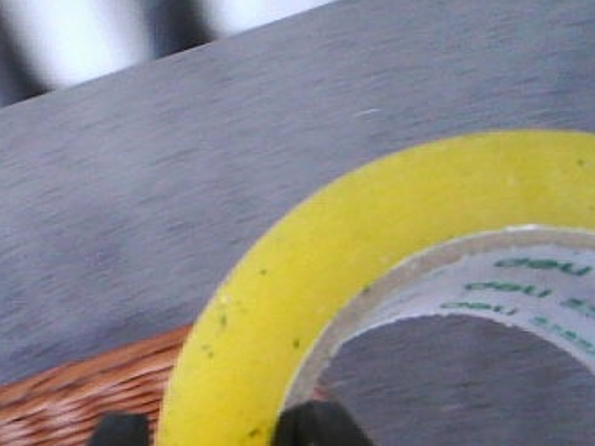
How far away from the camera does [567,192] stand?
4.45 inches

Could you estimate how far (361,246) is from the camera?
0.108 metres

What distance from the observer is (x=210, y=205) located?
0.445 metres

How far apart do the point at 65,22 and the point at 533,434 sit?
1.017ft

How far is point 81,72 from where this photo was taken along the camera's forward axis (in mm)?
500

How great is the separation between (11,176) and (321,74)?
176 mm

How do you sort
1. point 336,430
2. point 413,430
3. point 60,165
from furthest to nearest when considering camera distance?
point 60,165 → point 413,430 → point 336,430

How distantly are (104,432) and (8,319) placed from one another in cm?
33.6

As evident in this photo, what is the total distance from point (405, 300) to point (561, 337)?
0.037 m

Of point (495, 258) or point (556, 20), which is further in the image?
point (556, 20)

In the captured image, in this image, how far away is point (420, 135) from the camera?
462 millimetres

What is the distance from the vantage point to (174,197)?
1.473 feet

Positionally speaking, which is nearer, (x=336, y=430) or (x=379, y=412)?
(x=336, y=430)

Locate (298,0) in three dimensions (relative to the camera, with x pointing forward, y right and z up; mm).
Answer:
(504, 0, 125)

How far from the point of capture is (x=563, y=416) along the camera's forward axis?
38.3cm

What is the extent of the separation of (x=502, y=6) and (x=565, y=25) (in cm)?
3.5

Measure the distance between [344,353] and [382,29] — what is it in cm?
19.6

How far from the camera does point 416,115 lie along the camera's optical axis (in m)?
0.468

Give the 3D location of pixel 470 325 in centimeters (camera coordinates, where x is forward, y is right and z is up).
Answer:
(40.5, 7.8, -4.6)

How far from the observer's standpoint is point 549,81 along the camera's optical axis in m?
0.475

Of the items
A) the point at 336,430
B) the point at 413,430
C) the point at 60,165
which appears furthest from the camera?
the point at 60,165

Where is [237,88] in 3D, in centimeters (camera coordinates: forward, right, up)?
(48.4, -3.3, 7.4)

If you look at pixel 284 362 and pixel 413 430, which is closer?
pixel 284 362
